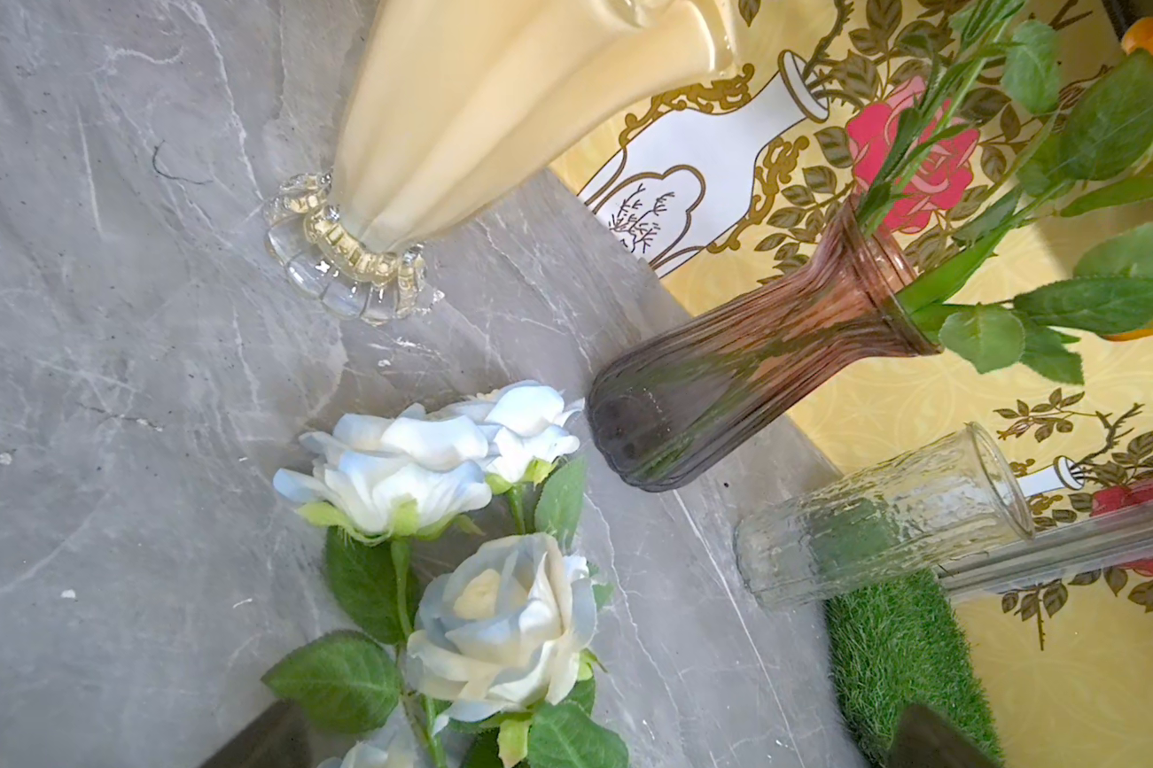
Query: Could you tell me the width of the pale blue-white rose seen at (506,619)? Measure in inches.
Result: 3.0
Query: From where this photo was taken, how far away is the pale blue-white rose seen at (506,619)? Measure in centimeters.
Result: 22.3
